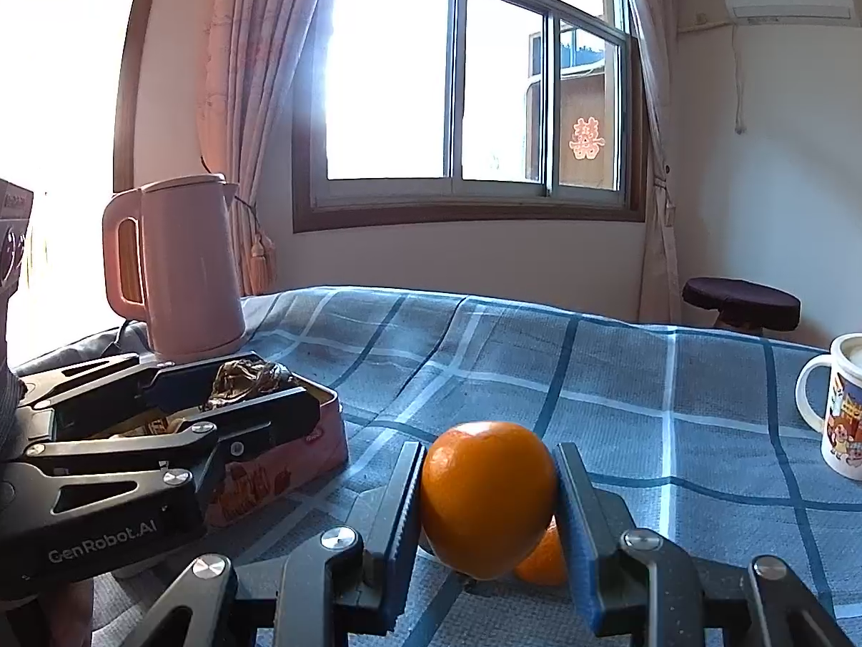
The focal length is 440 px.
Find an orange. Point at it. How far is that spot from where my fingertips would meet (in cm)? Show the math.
Where the fingertips would meet: pixel (489, 462), depth ≈ 12.9 cm
Orange: pixel (486, 475), depth ≈ 9.5 cm
Forward = object depth - fingertip depth = 9.5 - 12.9 = -3.4 cm
Right of the fingertips ≈ -0.1 cm
Down from the fingertips ≈ -0.6 cm
Straight-line distance = sqrt(forward^2 + right^2 + down^2) = sqrt((-3.4)^2 + (-0.1)^2 + (-0.6)^2) = 3.5 cm
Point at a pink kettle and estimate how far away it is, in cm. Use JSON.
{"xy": [188, 276], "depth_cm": 43.6}
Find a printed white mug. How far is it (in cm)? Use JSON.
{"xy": [851, 440], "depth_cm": 24.3}
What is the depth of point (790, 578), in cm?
5.8
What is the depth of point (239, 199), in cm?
96.8
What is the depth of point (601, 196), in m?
2.083
